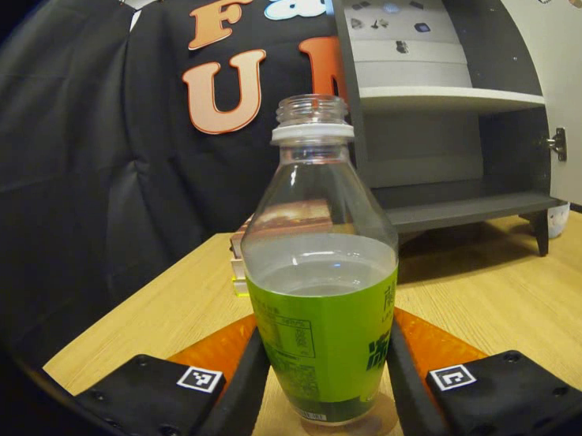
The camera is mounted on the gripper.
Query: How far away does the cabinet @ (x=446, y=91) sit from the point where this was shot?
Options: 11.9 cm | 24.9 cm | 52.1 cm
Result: 24.9 cm
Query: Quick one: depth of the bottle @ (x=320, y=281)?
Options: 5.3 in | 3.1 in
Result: 3.1 in
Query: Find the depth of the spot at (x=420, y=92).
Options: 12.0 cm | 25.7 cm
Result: 25.7 cm
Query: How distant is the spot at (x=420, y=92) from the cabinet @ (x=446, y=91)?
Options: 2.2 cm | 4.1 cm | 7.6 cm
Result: 4.1 cm
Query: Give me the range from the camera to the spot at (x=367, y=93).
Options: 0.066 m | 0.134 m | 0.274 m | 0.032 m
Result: 0.274 m
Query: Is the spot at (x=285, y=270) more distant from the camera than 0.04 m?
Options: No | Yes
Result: Yes
